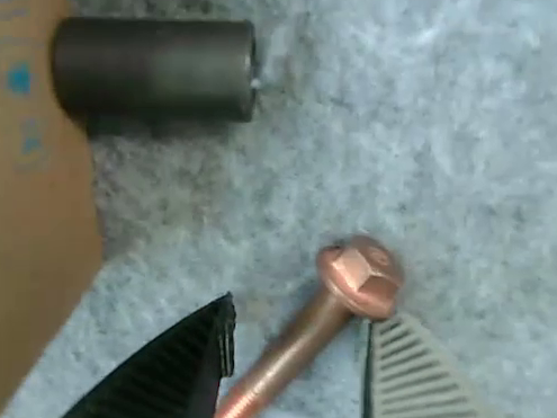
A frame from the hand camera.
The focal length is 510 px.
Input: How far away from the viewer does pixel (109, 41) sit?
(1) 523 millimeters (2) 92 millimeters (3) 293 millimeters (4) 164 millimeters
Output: (2) 92 millimeters
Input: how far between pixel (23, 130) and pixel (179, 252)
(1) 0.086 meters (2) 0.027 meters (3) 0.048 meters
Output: (3) 0.048 meters
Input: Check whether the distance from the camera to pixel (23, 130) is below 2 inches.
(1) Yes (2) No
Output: (2) No
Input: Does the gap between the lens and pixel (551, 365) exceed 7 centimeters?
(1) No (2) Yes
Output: (2) Yes
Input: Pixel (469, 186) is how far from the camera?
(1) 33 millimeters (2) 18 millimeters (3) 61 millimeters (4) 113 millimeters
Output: (4) 113 millimeters
